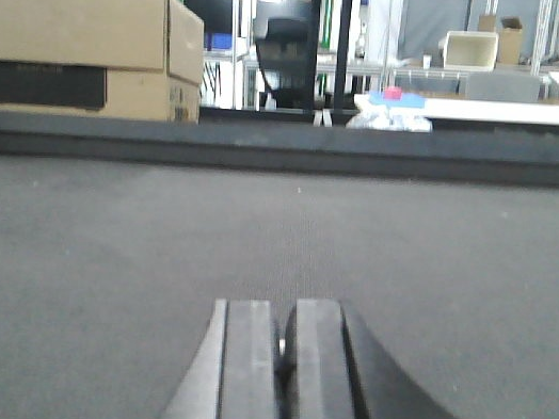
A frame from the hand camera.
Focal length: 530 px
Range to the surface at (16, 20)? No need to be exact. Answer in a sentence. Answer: I'd say 891 millimetres.
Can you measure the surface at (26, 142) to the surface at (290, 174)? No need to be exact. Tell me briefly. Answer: Roughly 467 millimetres.
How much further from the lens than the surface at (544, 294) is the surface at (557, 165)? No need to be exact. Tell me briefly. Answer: Estimated 376 millimetres.
